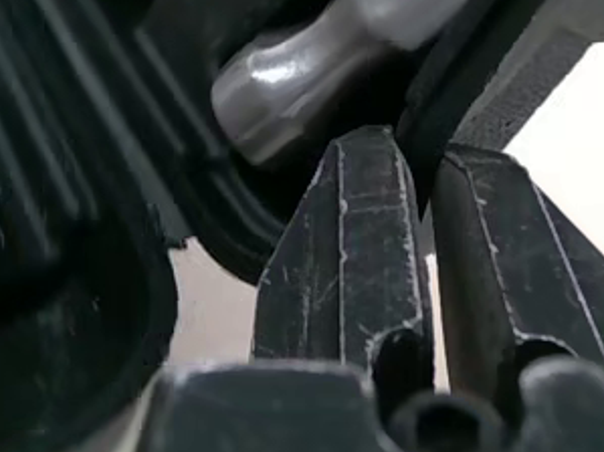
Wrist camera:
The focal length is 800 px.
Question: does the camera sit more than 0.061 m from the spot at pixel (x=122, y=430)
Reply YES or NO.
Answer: YES.

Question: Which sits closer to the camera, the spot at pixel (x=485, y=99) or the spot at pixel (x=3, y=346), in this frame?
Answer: The spot at pixel (x=485, y=99).

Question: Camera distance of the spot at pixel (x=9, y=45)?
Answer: 0.164 m.

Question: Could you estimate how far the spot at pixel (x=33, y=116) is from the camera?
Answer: 0.154 m.

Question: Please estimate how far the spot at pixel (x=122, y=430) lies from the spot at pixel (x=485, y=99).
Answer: 0.074 m.

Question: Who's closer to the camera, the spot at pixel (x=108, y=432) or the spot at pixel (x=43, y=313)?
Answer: The spot at pixel (x=108, y=432).

